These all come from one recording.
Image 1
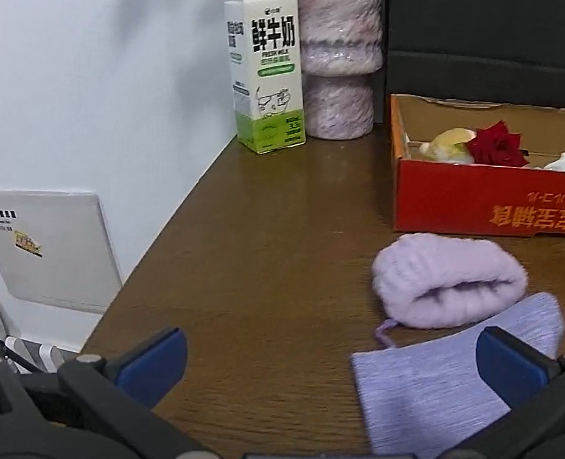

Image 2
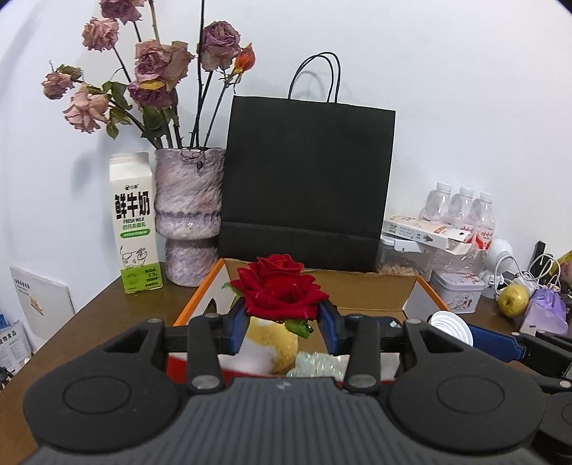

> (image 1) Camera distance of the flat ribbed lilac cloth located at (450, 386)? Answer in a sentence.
From the lens, the flat ribbed lilac cloth located at (450, 386) is about 23.6 cm away.
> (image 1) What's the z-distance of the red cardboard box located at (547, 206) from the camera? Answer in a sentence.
The estimated depth of the red cardboard box located at (547, 206) from the camera is 35.4 cm.
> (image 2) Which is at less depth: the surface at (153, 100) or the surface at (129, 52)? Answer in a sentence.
Between the surface at (129, 52) and the surface at (153, 100), the nearer to the camera turns out to be the surface at (153, 100).
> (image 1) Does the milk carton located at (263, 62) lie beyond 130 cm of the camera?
nope
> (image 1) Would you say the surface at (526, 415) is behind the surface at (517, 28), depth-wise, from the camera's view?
nope
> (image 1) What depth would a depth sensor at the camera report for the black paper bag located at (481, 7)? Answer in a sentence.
The black paper bag located at (481, 7) lies at roughly 48.7 cm from the camera.
